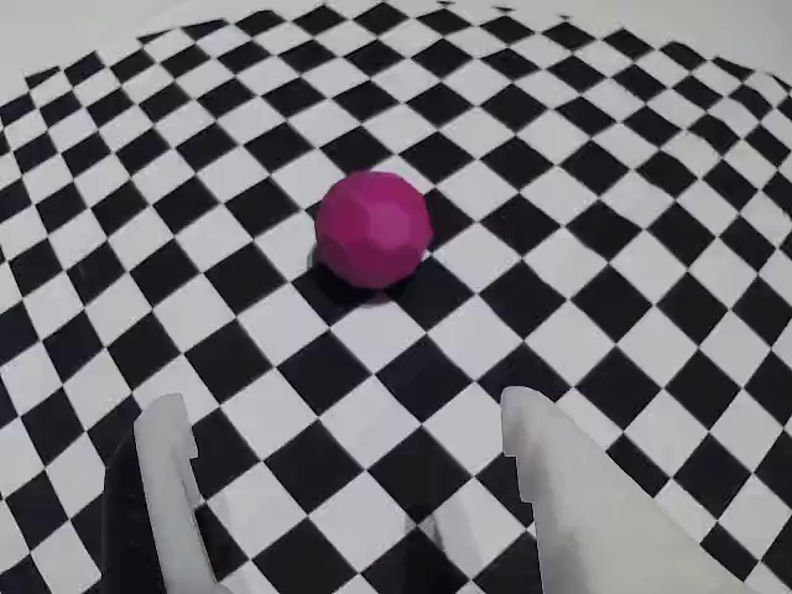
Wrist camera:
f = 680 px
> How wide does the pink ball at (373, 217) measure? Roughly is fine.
3 centimeters.
